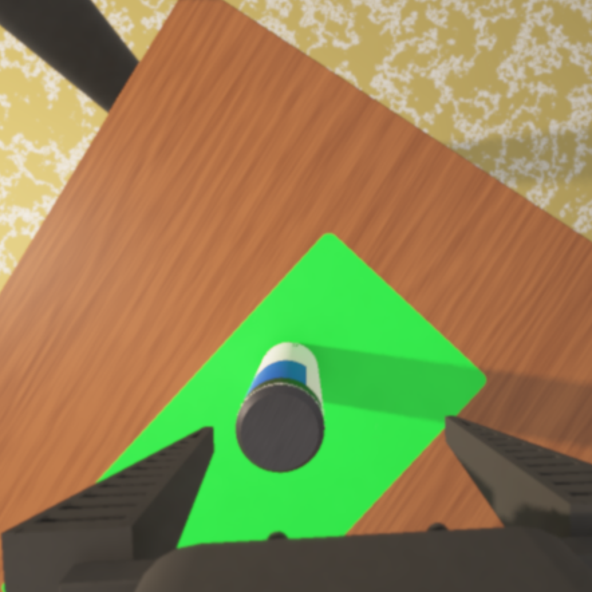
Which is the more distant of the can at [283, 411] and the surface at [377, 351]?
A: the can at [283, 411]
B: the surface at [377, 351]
B
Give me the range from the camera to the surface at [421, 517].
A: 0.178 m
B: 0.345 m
B
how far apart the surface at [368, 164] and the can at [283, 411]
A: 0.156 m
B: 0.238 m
B
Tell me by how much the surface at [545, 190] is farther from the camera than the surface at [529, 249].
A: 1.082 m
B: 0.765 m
B
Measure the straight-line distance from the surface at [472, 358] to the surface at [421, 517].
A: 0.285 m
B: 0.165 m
B
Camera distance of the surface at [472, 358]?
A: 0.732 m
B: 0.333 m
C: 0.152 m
B
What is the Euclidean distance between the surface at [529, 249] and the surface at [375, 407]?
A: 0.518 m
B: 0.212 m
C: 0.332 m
B
